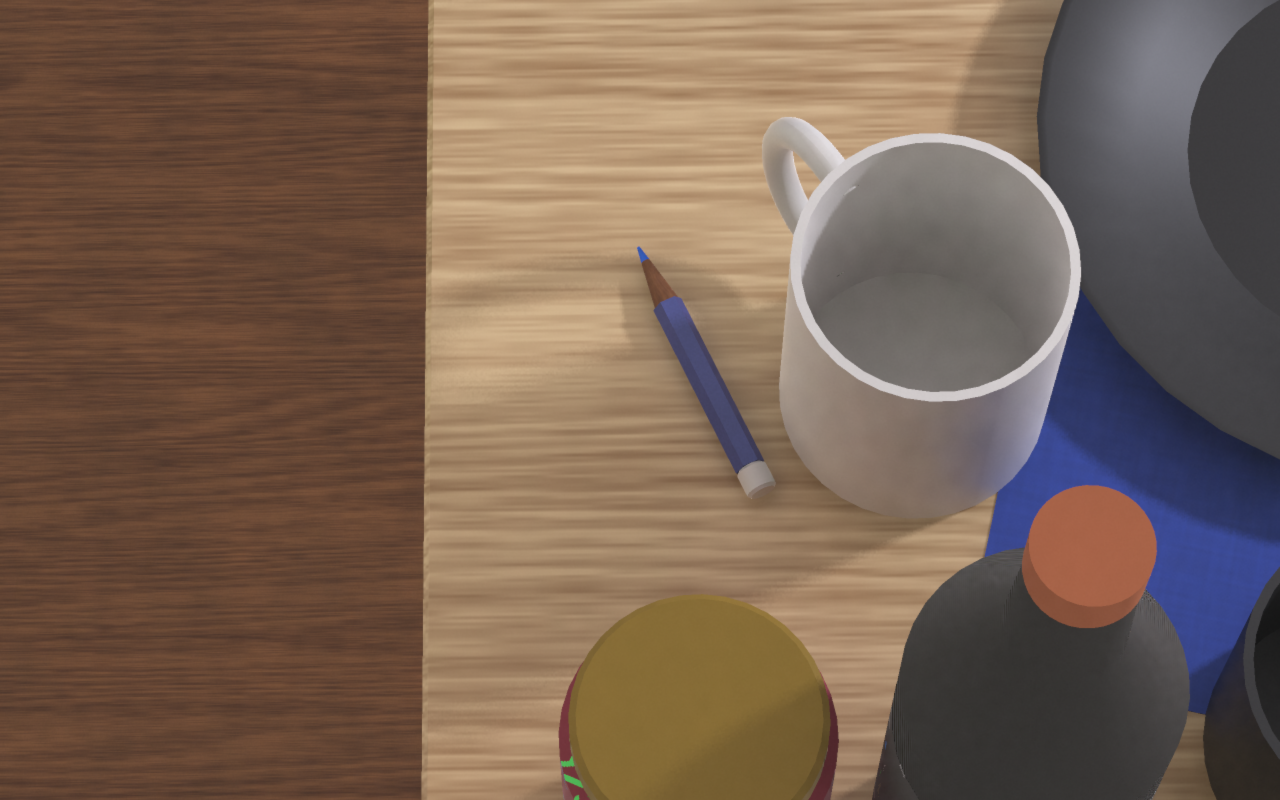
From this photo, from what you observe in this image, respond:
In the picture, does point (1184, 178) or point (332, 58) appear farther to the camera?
point (332, 58)

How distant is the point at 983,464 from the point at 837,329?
81 mm

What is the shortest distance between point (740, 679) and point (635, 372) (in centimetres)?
21.2

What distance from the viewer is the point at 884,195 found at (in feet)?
3.83

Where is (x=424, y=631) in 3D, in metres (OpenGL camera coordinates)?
(-0.068, -0.073, -1.196)

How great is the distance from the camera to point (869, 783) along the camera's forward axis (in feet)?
3.86

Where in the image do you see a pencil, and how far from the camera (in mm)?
(708, 384), 1213 mm

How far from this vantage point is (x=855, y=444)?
3.804ft

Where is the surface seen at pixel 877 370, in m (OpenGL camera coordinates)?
(0.076, 0.009, -1.220)

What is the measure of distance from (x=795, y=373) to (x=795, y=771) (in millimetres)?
176

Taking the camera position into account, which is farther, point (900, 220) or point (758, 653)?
point (900, 220)

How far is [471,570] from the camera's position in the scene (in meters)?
1.20

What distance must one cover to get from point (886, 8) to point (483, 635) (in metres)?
0.26

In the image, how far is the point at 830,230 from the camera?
1168 millimetres

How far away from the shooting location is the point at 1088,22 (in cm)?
124.6

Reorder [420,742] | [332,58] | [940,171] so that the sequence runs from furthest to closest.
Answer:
1. [332,58]
2. [420,742]
3. [940,171]

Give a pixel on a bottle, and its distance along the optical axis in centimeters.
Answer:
(1042, 669), 93.3 centimeters

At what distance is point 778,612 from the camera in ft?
3.92

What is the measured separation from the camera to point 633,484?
1212mm
